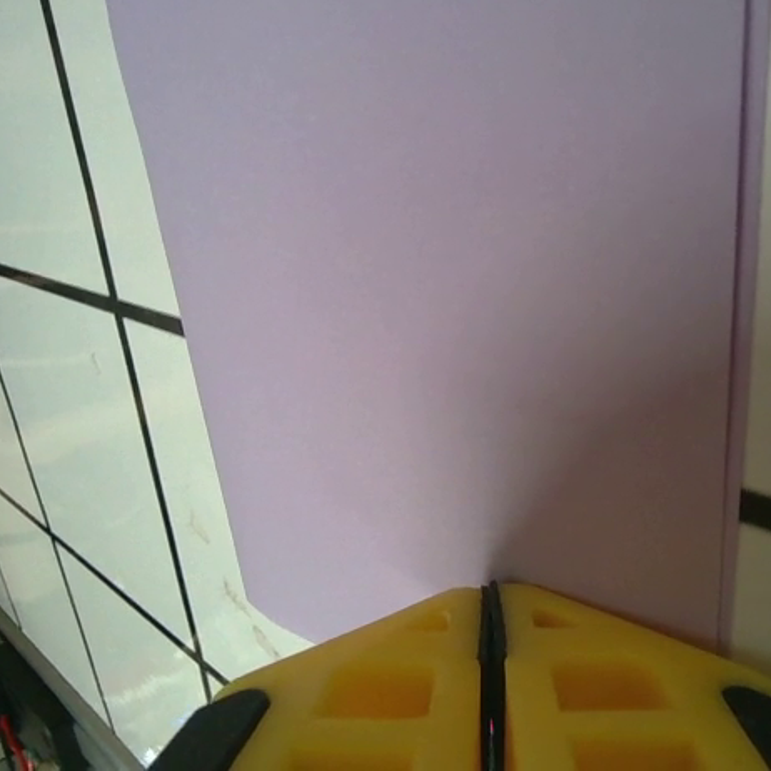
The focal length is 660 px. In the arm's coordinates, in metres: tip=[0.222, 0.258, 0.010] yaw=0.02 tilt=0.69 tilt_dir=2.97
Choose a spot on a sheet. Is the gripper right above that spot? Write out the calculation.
Sheet: pixel (448, 271)
Spot straight below the gripper: (500, 615)
Error right in the picture ≈ -0.005 m
Error up in the picture ≈ 0.049 m
Picture right, in the arm's axes = (cos(yaw), sin(yaw)) = (cos(0.02), sin(0.02)) = (1.000, 0.020)
Picture up, in the arm's axes = (-sin(yaw), cos(yaw)) = (-0.020, 1.000)
Move = error right × picture right + error up × picture up = -0.005 × (1.000, 0.020) + 0.049 × (-0.020, 1.000) = (-0.006, 0.049) m
New position = tip + move = (0.222, 0.258) + (-0.006, 0.049) = (0.216, 0.307) m
Distance to move = √((-0.006)² + 0.049²) = 0.049 m
Lined up (within 0.02 m)? 0.049 ≥ 0.02, so no
